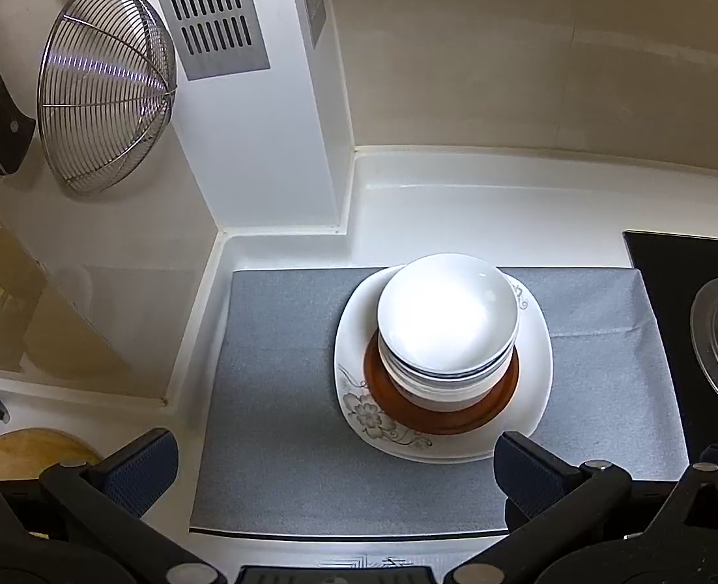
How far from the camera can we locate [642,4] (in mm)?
403

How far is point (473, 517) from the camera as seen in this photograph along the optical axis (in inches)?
15.62

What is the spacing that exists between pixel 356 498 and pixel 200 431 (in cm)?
17.4

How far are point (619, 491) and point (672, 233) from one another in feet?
2.05

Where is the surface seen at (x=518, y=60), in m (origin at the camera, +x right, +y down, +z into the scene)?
(0.185, -0.267, 0.496)

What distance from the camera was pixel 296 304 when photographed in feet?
1.77

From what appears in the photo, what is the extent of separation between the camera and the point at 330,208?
52.9cm

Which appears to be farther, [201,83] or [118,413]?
[118,413]

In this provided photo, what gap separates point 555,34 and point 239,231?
433 millimetres

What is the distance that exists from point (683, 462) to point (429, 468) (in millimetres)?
266

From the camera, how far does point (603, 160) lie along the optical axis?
23.03 inches

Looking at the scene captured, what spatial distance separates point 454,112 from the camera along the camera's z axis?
22.42 inches

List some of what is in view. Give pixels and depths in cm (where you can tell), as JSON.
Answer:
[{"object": "wire skimmer", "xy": [107, 79]}, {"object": "round wooden board", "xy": [29, 451], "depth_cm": 45.1}, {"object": "grey mat", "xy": [277, 405], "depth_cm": 47.7}, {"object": "brown plate", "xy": [446, 415], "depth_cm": 42.0}, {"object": "white floral plate", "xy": [374, 412], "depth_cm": 44.4}]

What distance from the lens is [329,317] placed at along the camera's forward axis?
53.0cm

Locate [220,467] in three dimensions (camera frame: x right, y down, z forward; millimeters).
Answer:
(-135, 170, 443)

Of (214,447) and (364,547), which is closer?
(364,547)

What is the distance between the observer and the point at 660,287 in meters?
0.52
